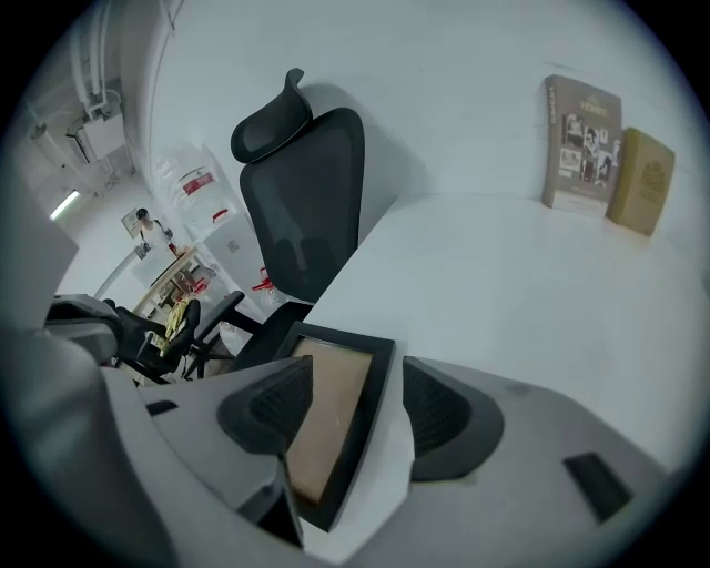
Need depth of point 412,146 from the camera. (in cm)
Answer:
Approximately 32.9 centimetres
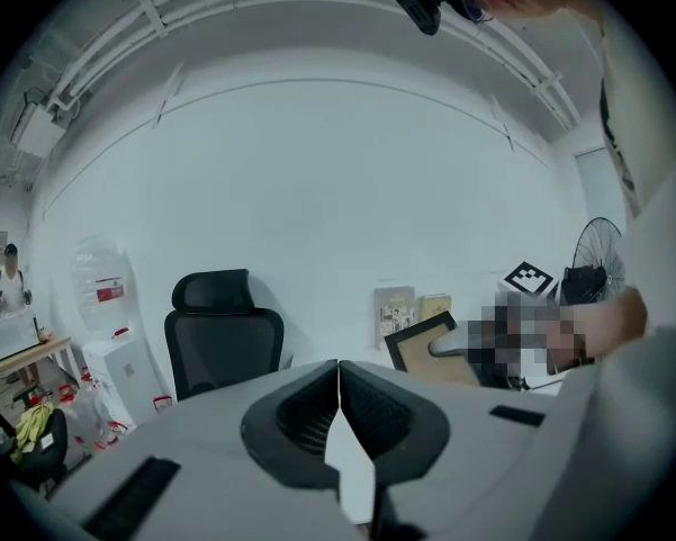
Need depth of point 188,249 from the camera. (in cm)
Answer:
Approximately 62.7 centimetres
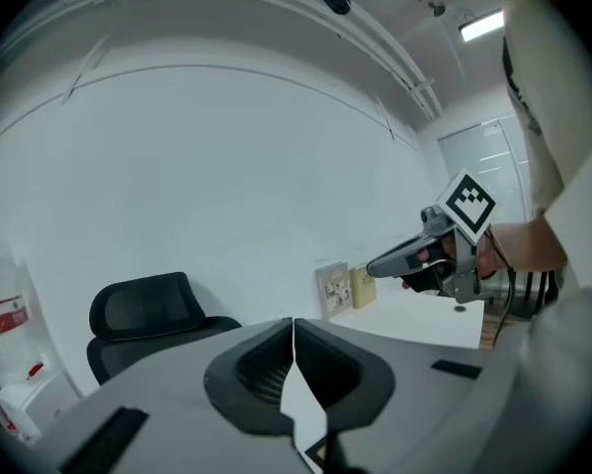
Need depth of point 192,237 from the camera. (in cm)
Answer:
Approximately 47.8 centimetres
